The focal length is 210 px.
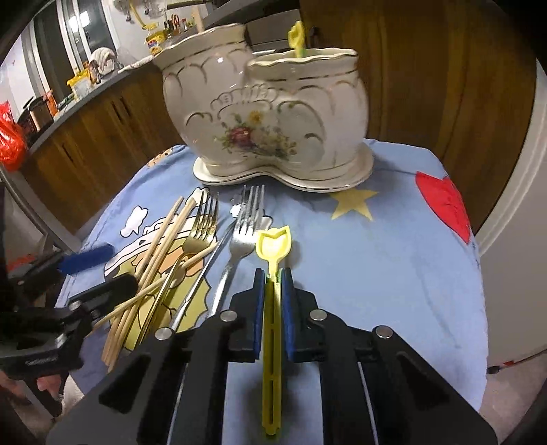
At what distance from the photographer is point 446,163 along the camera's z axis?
9.95 inches

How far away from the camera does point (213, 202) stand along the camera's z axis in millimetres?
205

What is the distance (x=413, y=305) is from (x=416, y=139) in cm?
31.2

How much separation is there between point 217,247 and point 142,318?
8.9 centimetres

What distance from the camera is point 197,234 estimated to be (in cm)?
18.1

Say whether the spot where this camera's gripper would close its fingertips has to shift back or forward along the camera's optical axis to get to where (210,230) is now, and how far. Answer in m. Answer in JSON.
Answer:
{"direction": "forward", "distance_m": 0.051}

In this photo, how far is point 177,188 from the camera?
0.761 feet

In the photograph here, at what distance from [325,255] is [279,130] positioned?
91 millimetres

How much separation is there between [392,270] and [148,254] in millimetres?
206

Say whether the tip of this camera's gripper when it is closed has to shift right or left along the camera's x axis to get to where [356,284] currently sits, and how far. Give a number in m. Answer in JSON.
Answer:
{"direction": "right", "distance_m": 0.054}

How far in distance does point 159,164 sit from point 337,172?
0.249 meters

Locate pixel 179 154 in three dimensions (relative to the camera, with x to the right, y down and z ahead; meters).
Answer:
(-0.132, -0.101, 0.272)

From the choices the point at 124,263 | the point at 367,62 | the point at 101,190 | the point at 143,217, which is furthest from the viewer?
the point at 101,190

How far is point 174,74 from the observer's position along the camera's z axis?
0.377 ft

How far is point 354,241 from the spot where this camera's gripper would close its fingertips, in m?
0.066

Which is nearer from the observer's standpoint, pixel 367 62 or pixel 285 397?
pixel 285 397

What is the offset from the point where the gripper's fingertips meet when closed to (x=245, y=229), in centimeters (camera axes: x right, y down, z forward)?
(-2.2, -3.3, 4.3)

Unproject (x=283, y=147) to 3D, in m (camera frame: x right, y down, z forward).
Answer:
(0.009, -0.054, 0.142)

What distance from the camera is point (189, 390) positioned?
0.138 ft

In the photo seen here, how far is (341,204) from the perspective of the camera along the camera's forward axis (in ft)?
0.551

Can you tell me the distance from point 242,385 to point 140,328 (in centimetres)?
9.4

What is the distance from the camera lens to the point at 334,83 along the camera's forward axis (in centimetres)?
10.2

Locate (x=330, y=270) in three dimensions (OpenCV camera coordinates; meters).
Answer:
(0.040, 0.031, 0.134)

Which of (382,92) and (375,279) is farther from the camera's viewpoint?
(382,92)

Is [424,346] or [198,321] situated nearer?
[424,346]

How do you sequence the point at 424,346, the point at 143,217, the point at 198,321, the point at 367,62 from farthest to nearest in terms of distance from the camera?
the point at 367,62 > the point at 143,217 > the point at 198,321 > the point at 424,346

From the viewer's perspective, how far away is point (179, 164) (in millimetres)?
260
